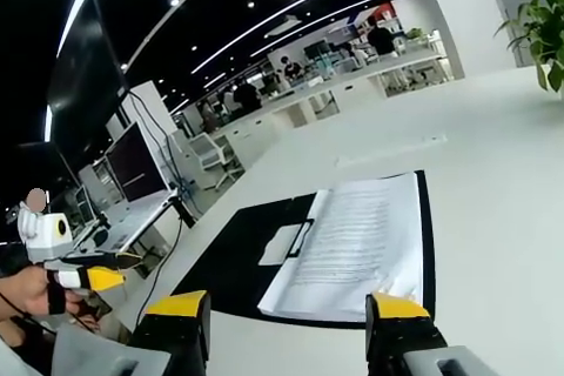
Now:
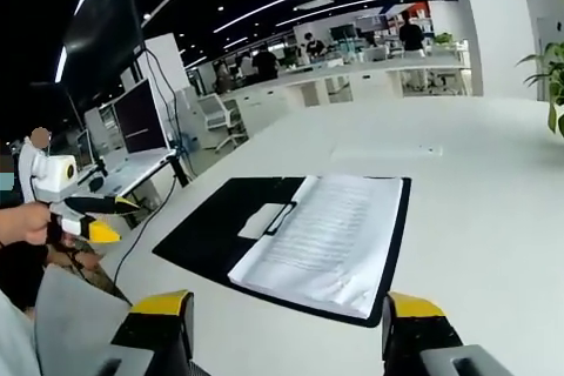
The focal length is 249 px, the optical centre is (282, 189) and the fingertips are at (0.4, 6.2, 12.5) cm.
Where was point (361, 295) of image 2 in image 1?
[410, 294]
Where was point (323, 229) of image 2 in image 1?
[349, 239]
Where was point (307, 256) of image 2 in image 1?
[339, 270]
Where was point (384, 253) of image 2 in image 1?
[419, 247]
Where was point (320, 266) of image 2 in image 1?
[356, 276]
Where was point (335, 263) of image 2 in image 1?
[371, 270]
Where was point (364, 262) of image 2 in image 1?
[401, 261]
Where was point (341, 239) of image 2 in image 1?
[370, 244]
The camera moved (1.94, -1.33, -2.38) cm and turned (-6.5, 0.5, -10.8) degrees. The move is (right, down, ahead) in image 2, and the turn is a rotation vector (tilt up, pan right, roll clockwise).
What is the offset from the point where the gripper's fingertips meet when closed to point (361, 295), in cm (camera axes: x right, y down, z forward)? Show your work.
Same point in image 1: (410, 294)
Lens distortion: too large to triangulate
Depth by eye ≈ 26.0 cm
Right of the camera ≈ 9.1 cm
Down from the camera ≈ 12.3 cm
From the fingertips = (right, down, depth) - fingertips = (9.1, 12.3, 26.0) - (0.4, 6.2, 12.5) = (8.7, 6.1, 13.5) cm
If I closed now, would that point be between the fingertips? no
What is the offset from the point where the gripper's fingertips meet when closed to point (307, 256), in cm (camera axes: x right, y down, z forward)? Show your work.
Same point in image 1: (339, 270)
Lens distortion: too large to triangulate
Depth by eye ≈ 34.4 cm
Right of the camera ≈ 3.5 cm
Down from the camera ≈ 9.6 cm
From the fingertips = (right, down, depth) - fingertips = (3.5, 9.6, 34.4) - (0.4, 6.2, 12.5) = (3.1, 3.4, 21.9) cm
If I closed now, would that point be between the fingertips? no
